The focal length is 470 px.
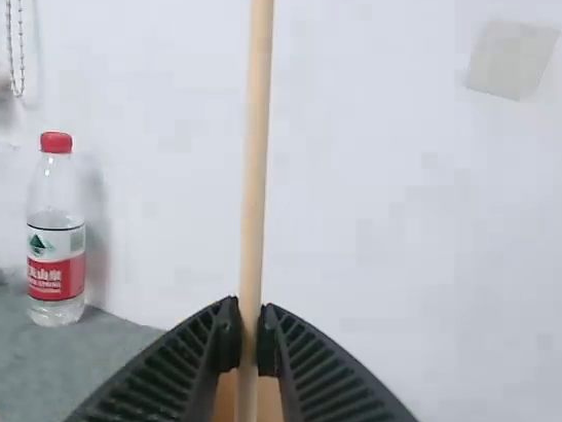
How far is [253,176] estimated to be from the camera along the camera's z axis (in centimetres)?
12.2

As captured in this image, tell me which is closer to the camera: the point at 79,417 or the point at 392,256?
the point at 79,417

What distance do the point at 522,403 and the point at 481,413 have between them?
0.135 feet

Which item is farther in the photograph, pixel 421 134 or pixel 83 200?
pixel 83 200

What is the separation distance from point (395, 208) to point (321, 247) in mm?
91

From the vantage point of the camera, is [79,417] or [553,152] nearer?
[79,417]

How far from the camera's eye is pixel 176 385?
92 millimetres

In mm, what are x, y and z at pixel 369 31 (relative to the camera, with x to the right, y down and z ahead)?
(85, -172, 454)

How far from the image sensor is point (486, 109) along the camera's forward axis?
1.418ft

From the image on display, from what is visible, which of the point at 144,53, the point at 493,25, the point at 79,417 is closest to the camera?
the point at 79,417

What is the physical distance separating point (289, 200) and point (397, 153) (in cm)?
12.5

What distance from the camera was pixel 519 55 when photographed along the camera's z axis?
0.415 meters

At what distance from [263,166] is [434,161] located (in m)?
0.370

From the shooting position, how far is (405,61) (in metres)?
0.448

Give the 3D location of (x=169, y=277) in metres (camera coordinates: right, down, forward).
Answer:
(-0.144, 0.085, 0.595)

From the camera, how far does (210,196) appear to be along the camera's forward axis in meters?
0.549

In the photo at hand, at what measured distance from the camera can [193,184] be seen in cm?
55.4

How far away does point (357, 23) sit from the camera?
0.456 m

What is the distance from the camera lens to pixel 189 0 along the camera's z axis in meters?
0.508

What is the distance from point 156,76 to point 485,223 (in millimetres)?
389

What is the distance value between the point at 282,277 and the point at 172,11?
32.2 cm

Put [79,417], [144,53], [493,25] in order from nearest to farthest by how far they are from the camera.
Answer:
[79,417] < [493,25] < [144,53]

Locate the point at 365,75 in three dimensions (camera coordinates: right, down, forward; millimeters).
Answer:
(83, -133, 463)
